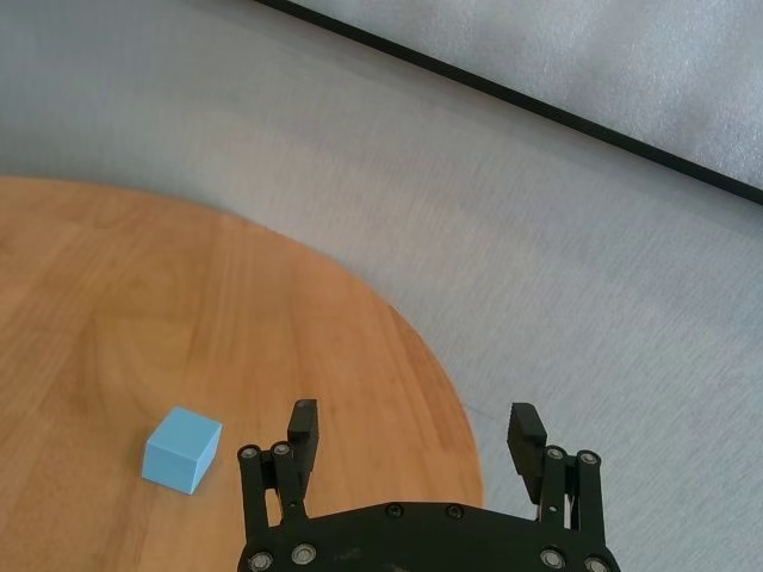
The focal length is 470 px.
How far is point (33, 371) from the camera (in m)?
0.300
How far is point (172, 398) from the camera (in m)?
0.319
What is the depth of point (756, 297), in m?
0.471
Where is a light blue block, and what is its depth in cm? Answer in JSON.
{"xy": [181, 447], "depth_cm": 25.4}
